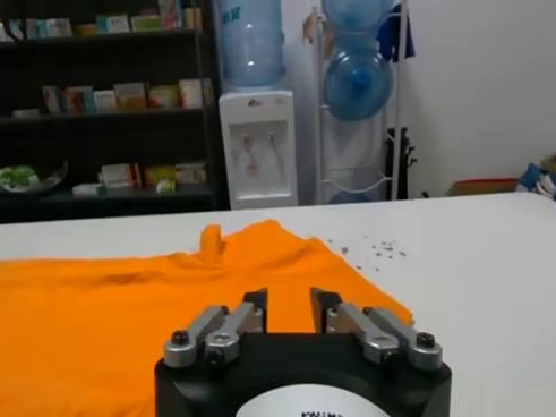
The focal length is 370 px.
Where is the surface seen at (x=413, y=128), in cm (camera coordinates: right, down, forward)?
(68.5, -40.2, 187.7)

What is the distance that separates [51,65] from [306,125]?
1293mm

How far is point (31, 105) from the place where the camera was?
6.142 ft

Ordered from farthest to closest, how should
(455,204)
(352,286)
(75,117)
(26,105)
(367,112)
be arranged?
(26,105) → (75,117) → (367,112) → (455,204) → (352,286)

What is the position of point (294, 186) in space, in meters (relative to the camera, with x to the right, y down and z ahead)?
(0.074, -0.095, 1.617)

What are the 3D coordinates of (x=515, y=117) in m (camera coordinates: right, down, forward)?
(1.179, -0.451, 1.843)

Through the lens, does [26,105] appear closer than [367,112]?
No

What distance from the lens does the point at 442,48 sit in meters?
1.736

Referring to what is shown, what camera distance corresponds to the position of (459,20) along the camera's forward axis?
1692mm

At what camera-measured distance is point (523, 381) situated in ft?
0.896

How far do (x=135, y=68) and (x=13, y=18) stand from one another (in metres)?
0.504

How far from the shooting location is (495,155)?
191.8cm

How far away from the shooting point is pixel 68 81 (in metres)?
1.827

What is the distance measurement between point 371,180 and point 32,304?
1759 millimetres

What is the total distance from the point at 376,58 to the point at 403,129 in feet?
1.397

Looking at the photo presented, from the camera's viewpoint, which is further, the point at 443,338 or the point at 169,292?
the point at 169,292

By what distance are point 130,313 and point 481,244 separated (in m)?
0.415

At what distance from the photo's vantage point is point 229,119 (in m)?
1.493

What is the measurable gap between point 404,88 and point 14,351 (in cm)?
184.7

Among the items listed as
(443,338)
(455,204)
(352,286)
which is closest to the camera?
(443,338)

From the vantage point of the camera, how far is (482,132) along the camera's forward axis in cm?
187.5

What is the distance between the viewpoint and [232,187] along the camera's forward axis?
63.42 inches

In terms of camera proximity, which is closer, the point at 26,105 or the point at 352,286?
the point at 352,286
